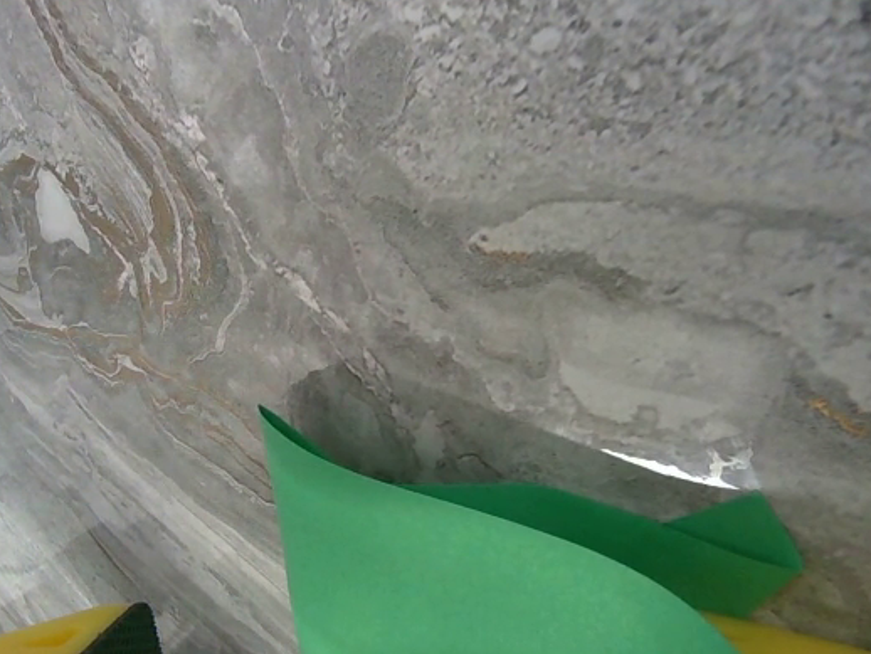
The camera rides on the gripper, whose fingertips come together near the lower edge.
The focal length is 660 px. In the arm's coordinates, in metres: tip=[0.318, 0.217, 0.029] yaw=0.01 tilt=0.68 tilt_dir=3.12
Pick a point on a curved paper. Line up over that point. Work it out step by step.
Curved paper: pixel (510, 651)
Going straight down, the gripper lands at: (453, 564)
Error right in the image ≈ 0.012 m
Error up in the image ≈ -0.012 m
Image right, in the arm's axes = (cos(yaw), sin(yaw)) = (cos(0.01), sin(0.01)) = (1.000, 0.010)
Image up, in the arm's axes = (-sin(yaw), cos(yaw)) = (-0.010, 1.000)
Move = error right × image right + error up × image up = 0.012 × (1.000, 0.010) + (-0.012) × (-0.010, 1.000) = (0.012, -0.012) m
New position = tip + move = (0.318, 0.217) + (0.012, -0.012) = (0.330, 0.205) m
Length of the move = √(0.012² + (-0.012)²) = 0.017 m
Lined up before the move (within 0.02 m)? 0.017 < 0.02, so yes
